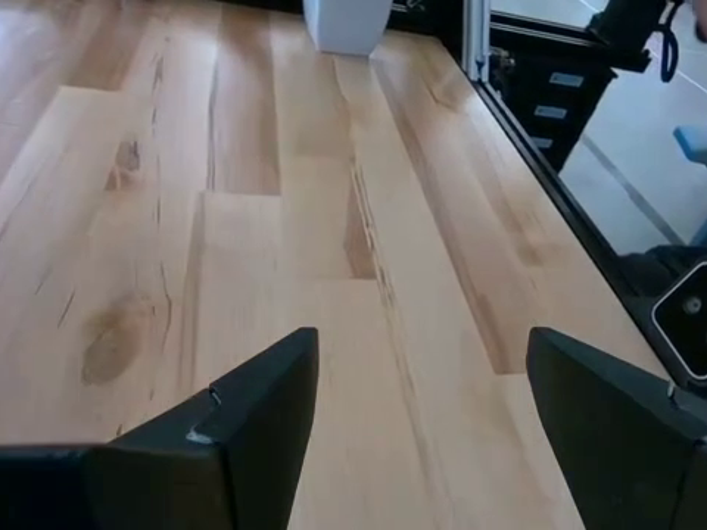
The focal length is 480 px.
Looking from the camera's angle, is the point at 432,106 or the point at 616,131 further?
the point at 616,131

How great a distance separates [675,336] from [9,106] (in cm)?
38.1

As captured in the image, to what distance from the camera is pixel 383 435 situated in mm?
180

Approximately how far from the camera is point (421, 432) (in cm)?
18.3

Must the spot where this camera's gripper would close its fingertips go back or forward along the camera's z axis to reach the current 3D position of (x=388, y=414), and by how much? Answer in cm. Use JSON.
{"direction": "forward", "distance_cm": 7.8}

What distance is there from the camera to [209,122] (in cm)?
31.4

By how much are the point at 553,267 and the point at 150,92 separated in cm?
28.3

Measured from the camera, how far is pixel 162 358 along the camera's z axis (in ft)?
0.621

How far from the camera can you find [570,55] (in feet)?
1.783

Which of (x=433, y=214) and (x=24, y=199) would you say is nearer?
(x=24, y=199)

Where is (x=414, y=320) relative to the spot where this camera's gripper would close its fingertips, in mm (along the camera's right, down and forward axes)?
(11, 6, 115)

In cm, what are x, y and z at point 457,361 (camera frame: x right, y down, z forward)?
(4.7, 4.3, 21.0)

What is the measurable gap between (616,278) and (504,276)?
0.239 ft

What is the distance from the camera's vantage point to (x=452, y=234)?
0.274 m

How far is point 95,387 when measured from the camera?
17.6 cm

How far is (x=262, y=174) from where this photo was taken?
285mm

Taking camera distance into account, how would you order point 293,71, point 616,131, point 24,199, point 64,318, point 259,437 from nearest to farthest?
point 259,437, point 64,318, point 24,199, point 293,71, point 616,131

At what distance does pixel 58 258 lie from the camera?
215 mm

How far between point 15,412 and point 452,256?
199mm

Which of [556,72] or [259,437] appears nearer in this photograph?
[259,437]

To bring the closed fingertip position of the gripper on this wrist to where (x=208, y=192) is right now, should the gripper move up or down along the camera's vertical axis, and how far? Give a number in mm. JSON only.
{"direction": "up", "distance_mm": 59}

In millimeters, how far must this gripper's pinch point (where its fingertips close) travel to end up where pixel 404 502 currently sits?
84

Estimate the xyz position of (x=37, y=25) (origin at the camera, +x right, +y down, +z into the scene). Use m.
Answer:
(-0.231, -0.176, 0.367)

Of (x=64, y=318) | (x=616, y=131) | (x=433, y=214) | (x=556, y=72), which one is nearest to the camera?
(x=64, y=318)

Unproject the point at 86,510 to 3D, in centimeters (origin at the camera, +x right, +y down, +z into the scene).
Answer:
(-2.0, 1.9, 3.7)

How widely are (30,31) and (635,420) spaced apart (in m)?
0.442

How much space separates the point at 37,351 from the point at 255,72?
270 mm
